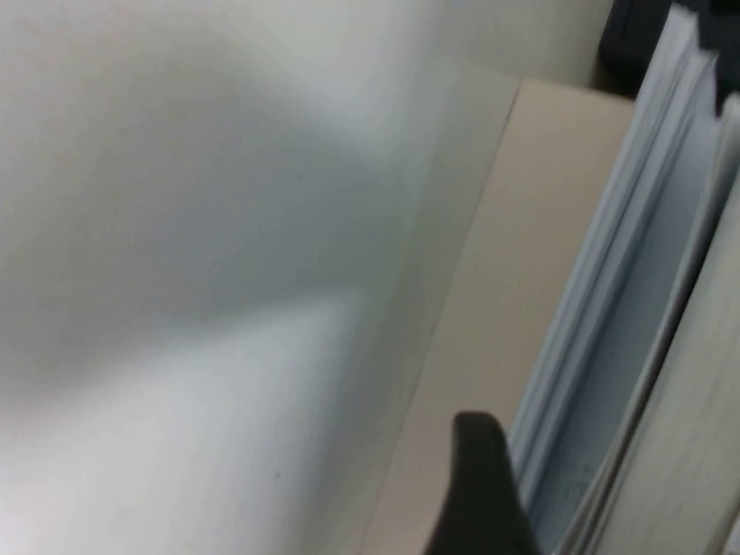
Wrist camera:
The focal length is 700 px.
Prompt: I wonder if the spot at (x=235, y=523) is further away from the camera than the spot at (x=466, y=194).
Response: No.

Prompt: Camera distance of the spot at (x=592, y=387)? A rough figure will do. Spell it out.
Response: Sixteen centimetres.

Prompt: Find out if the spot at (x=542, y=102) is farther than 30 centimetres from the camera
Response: No.

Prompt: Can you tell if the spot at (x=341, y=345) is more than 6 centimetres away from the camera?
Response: Yes.

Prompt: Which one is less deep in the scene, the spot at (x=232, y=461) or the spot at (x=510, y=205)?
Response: The spot at (x=232, y=461).

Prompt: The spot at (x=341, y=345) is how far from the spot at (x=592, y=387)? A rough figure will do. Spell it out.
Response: Six centimetres.

